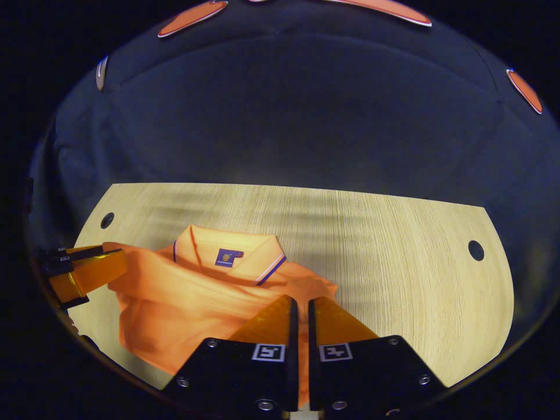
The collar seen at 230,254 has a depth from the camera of 256mm.
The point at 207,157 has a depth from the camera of 315mm.
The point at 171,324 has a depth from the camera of 174mm.
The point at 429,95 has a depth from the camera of 133mm.
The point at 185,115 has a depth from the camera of 233mm.
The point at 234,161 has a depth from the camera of 318mm.
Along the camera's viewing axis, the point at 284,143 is 267mm out.
